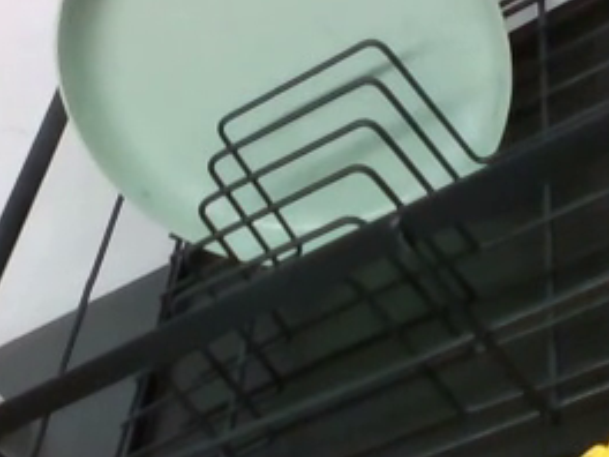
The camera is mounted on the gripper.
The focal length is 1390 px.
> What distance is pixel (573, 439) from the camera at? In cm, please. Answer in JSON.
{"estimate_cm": 47.4}
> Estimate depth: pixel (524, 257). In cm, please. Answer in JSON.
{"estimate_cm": 57.9}
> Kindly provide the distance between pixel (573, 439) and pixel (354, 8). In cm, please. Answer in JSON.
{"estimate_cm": 20.6}
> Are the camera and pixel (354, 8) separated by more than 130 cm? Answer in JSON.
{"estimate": false}
